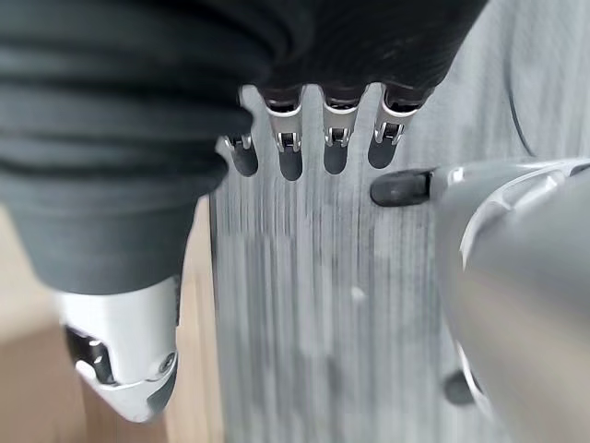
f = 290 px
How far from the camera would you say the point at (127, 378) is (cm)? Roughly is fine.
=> 6 cm
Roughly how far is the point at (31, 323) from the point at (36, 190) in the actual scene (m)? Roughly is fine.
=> 0.38 m
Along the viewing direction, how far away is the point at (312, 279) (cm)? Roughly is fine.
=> 62 cm
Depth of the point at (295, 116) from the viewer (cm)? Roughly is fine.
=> 14 cm
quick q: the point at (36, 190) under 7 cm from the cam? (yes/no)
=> yes
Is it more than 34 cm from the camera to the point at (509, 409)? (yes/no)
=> no
